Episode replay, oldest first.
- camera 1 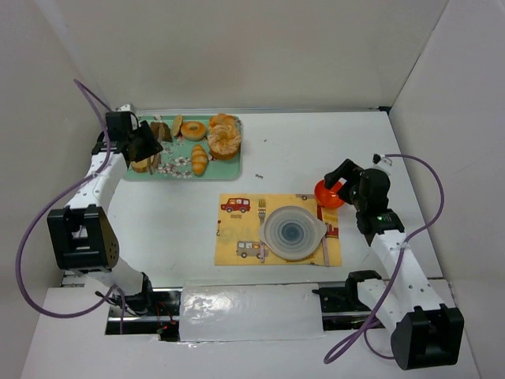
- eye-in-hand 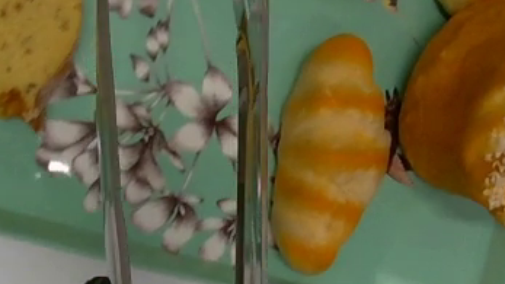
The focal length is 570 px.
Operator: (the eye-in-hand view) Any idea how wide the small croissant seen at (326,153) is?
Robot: around 2 inches
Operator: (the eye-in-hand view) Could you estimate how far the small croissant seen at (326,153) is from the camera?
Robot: around 12 inches
